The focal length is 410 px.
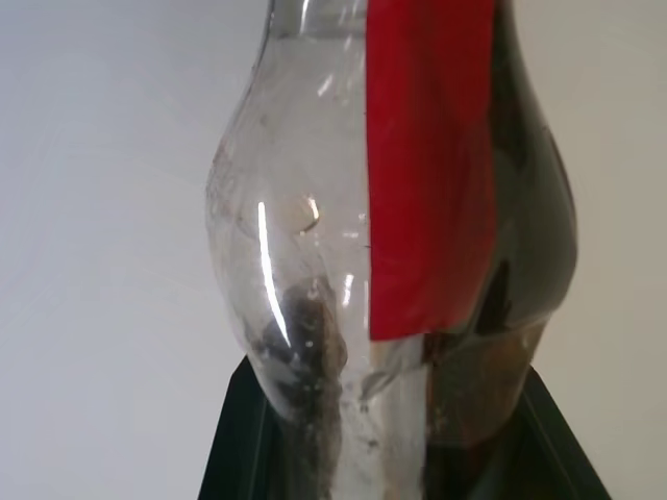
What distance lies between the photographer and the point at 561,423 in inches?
2.83

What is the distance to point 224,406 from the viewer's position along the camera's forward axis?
7.0cm

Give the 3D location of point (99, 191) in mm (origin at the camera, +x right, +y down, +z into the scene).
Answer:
(-164, -45, 287)

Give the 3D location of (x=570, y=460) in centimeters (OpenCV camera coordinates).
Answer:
(3.8, 3.3, 6.5)

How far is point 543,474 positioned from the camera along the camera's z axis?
64 millimetres

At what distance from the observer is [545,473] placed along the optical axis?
0.210ft

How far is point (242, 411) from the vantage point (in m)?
0.07

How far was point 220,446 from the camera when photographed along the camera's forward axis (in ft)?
0.21

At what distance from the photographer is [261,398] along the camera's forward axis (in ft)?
0.22

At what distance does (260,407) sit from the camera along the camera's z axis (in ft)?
0.22

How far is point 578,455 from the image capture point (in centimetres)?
6.7

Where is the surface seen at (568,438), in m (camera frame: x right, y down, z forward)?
(0.041, 0.032, 0.069)
